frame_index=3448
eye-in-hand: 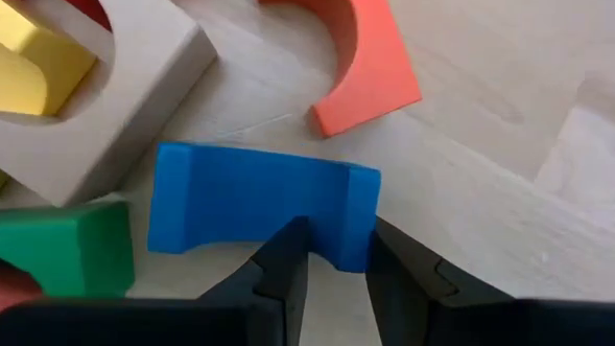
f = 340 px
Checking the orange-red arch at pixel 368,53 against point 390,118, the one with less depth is the orange-red arch at pixel 368,53.
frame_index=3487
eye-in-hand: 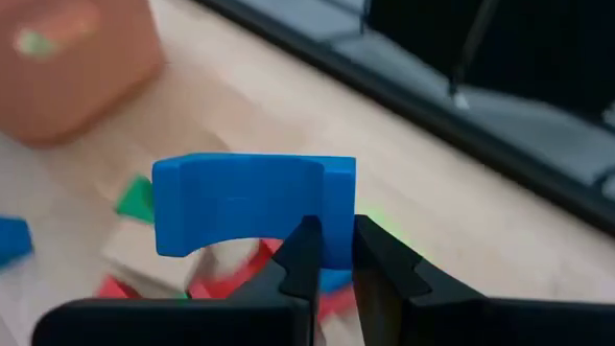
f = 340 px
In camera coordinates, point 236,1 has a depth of three hundred fifty-three millimetres.
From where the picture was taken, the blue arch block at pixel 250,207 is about one hundred seventeen millimetres away.
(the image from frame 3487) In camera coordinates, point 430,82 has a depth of one thousand three hundred ninety-seven millimetres.
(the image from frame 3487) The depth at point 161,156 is two hundred seventy-seven millimetres.
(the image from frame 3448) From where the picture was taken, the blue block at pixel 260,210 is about one hundred one millimetres away.
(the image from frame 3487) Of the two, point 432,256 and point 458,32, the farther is point 458,32.
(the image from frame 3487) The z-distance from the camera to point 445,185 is two hundred fifty-four millimetres.
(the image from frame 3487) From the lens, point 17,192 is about two hundred sixty-four millimetres away.
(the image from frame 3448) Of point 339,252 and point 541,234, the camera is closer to point 339,252.
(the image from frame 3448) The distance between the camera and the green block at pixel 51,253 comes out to eighty-five millimetres.
